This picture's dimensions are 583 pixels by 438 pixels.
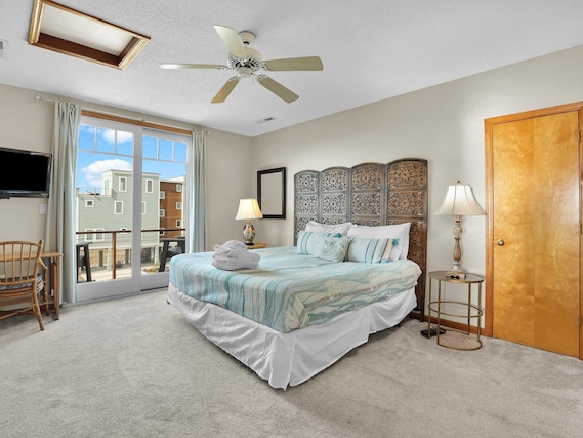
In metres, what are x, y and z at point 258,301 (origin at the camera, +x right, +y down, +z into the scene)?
(-0.25, 0.62, 2.39)

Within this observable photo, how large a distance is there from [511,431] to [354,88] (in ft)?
11.3

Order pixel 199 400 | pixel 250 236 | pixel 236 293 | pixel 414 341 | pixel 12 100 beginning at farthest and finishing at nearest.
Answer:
pixel 250 236
pixel 12 100
pixel 414 341
pixel 236 293
pixel 199 400

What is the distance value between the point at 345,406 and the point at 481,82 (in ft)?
11.1

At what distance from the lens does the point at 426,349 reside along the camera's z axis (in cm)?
296

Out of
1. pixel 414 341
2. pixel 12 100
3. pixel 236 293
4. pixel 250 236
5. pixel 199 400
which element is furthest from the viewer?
pixel 250 236

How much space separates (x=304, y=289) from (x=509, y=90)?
286 cm

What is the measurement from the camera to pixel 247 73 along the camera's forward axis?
2.68 metres

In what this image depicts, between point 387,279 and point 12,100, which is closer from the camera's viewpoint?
point 387,279

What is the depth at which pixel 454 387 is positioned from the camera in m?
2.31

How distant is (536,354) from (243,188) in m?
4.85

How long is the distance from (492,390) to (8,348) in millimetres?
4051

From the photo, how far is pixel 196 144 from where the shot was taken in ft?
17.5

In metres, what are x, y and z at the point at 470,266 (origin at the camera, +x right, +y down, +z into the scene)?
(1.91, 0.50, 3.42)

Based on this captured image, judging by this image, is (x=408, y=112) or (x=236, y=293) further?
(x=408, y=112)

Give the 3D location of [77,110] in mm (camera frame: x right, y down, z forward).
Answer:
(-2820, -1429, 4103)

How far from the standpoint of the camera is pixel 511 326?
3172mm

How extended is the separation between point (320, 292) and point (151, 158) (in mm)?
3845

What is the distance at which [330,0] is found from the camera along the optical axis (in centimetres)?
223

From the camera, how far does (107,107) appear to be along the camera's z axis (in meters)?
4.43

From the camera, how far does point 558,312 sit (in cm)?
291

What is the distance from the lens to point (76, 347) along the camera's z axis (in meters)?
2.90

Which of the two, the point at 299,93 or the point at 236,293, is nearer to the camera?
the point at 236,293
